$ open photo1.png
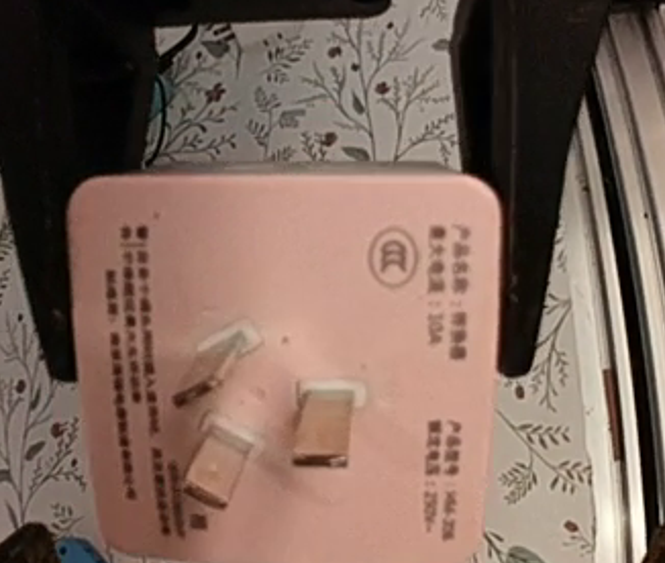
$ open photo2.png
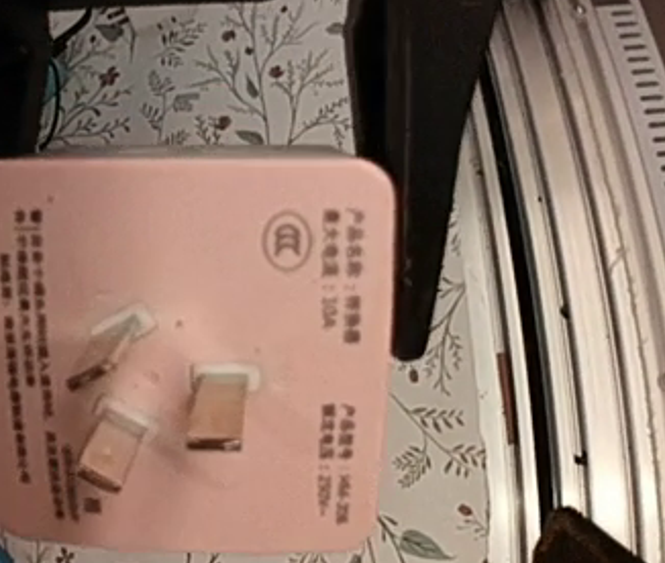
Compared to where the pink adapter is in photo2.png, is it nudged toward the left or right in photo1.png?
right
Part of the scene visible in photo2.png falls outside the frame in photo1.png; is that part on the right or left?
right
